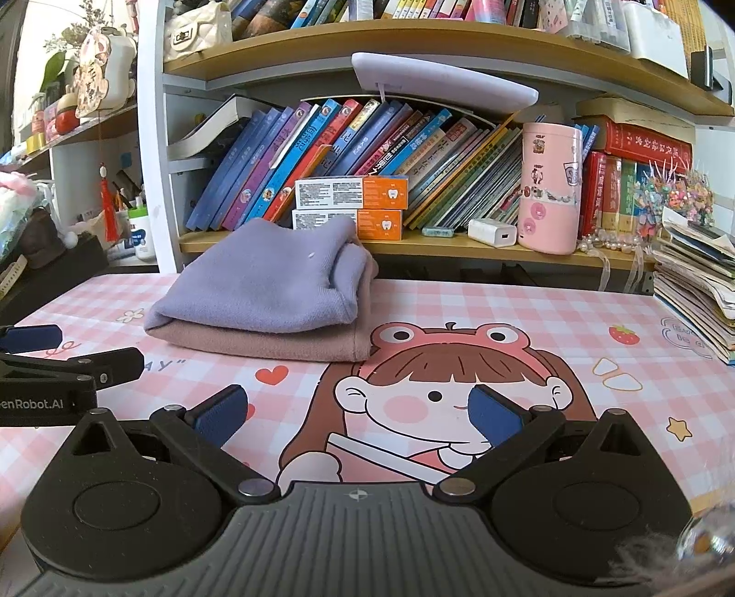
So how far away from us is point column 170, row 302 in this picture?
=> 0.259 m
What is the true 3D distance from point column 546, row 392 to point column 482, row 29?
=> 0.392 m
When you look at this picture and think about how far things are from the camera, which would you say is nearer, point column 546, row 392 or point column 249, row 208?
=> point column 546, row 392
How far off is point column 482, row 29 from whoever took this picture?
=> 0.284 m
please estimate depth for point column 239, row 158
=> 0.475 m
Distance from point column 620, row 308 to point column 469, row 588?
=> 0.414 m
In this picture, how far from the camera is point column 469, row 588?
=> 0.032 m
